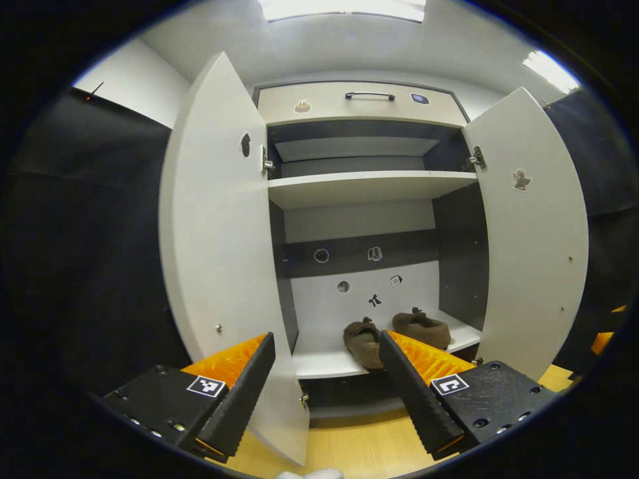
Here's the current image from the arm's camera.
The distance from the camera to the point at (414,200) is 24.1 inches.
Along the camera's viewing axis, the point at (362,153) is 23.8 inches out.
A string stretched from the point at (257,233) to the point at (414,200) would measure 20.0 inches.
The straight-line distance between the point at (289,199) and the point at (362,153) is 12.5 inches.
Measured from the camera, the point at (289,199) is 18.5 inches away.
